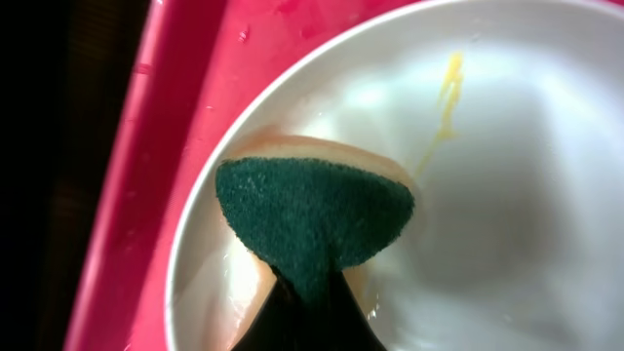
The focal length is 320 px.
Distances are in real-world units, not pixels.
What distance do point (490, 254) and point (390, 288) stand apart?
36 mm

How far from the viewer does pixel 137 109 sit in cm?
8.6

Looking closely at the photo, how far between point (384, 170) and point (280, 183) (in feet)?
0.13

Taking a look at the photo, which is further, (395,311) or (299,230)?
(395,311)

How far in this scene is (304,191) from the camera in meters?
0.08

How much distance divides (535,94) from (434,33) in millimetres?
39

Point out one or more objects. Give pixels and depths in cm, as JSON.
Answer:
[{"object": "sponge", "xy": [312, 216], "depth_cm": 7.8}]

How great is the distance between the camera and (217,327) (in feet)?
0.38

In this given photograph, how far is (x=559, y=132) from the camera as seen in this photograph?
0.334 ft

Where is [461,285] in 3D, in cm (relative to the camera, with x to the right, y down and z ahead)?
(5.3, 3.9, 11.2)

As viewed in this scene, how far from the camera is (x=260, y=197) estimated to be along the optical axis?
0.258 feet

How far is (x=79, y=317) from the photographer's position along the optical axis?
10.0 centimetres

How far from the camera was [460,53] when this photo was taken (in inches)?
3.66

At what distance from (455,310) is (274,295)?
0.08 metres

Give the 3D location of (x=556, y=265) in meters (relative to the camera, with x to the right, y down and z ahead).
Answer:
(0.085, 0.031, 0.110)

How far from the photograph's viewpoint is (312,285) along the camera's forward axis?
0.259 feet

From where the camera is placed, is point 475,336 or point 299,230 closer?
point 299,230
